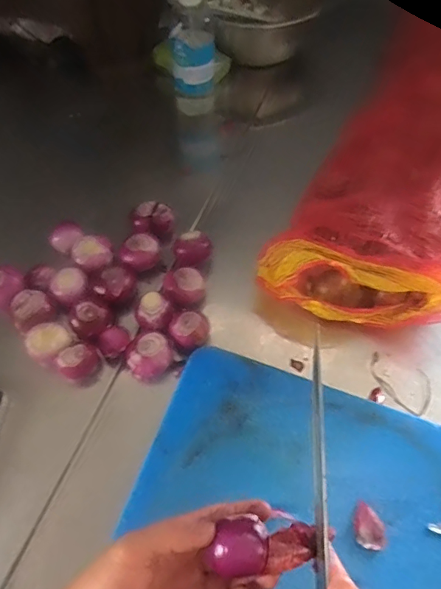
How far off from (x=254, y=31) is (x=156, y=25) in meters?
0.17

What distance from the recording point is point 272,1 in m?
0.82

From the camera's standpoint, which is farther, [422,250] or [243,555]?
[422,250]

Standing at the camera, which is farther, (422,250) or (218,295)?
(218,295)

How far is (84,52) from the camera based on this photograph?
782mm

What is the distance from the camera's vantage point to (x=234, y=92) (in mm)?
875

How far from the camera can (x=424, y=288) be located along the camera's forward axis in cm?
53.8

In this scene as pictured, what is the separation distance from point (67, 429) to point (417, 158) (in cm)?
55.8

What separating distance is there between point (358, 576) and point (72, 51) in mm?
847

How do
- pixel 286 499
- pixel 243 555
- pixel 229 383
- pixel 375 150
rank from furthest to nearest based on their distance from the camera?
pixel 375 150 > pixel 229 383 > pixel 286 499 > pixel 243 555

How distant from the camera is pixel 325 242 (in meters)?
0.55

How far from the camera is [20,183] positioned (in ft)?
3.22

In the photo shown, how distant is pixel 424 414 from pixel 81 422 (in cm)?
39.6

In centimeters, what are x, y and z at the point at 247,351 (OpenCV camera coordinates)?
(3.4, 7.0, 59.2)

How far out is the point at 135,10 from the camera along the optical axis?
2.481 feet

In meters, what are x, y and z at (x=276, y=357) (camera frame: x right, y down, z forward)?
(0.069, 0.077, 0.587)

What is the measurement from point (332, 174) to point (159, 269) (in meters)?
0.28

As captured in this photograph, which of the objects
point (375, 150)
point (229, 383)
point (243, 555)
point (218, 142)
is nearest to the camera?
point (243, 555)

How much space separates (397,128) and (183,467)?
1.654 feet

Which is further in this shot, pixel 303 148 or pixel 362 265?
pixel 303 148

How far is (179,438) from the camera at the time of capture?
1.701 ft

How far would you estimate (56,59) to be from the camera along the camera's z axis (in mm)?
828

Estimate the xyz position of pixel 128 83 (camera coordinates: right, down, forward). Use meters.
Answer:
(-0.157, -0.361, 0.807)
